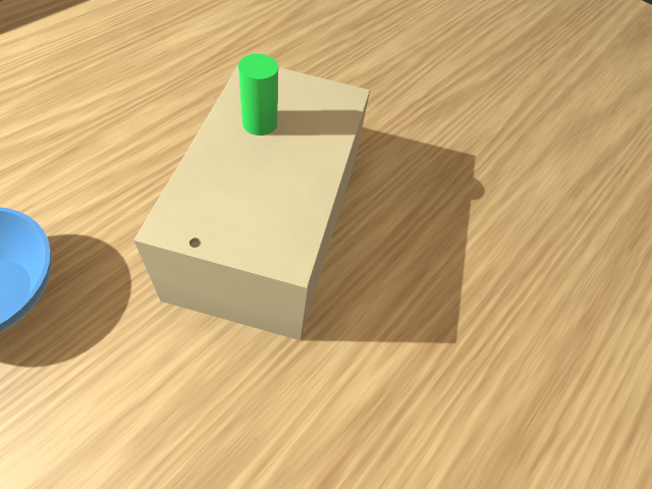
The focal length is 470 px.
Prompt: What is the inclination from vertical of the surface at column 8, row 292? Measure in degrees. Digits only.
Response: 90

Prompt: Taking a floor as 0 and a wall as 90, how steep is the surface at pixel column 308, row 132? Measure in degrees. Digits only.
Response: 0

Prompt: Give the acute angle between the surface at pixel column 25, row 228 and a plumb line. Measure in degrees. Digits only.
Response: 20

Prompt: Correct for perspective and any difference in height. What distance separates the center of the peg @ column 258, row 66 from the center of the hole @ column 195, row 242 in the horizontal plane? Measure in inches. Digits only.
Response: 4

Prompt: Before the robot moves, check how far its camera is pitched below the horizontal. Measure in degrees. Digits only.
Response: 56

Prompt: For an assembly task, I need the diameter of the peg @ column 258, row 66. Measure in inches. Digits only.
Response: 1

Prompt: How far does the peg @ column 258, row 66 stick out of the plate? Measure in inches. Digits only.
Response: 2

